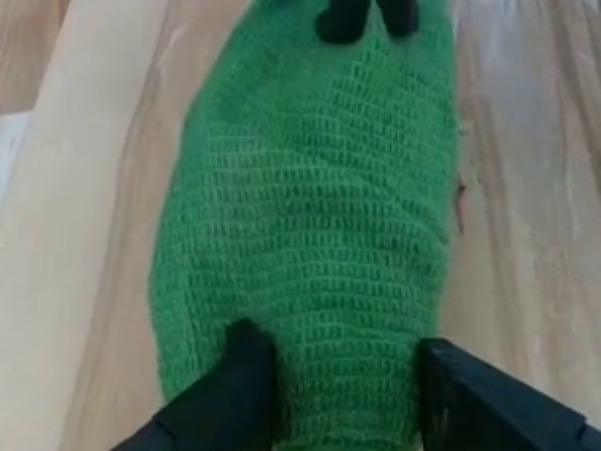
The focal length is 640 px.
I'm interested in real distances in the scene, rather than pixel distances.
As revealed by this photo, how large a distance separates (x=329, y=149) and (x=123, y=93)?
0.325 feet

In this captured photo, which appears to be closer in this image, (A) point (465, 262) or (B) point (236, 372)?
(B) point (236, 372)

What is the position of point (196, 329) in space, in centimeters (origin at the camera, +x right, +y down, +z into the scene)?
(-1.7, 1.7, 10.2)

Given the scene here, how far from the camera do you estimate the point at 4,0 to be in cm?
22.5

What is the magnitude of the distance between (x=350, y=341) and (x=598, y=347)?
0.053 metres

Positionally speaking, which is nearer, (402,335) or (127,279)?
(402,335)

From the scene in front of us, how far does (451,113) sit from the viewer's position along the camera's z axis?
0.129 meters

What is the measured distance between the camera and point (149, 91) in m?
0.184

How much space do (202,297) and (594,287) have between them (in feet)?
0.254

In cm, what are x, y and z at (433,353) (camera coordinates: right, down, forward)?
(2.0, 2.0, 9.9)

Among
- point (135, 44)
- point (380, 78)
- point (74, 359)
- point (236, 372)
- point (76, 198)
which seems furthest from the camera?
point (135, 44)

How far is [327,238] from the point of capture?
104mm

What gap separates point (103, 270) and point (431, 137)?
0.083m

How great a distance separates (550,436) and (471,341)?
56 millimetres

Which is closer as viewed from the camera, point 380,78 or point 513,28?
point 380,78

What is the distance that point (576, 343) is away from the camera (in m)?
0.122

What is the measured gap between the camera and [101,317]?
0.144m

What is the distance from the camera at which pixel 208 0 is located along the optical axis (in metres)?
0.201

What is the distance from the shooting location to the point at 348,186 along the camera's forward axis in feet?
0.347

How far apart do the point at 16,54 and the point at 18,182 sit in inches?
2.23

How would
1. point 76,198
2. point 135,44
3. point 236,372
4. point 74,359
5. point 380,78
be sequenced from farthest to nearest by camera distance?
point 135,44 → point 76,198 → point 74,359 → point 380,78 → point 236,372

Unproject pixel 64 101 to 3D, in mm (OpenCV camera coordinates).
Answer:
(-71, -37, 189)

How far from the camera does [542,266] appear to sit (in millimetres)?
132
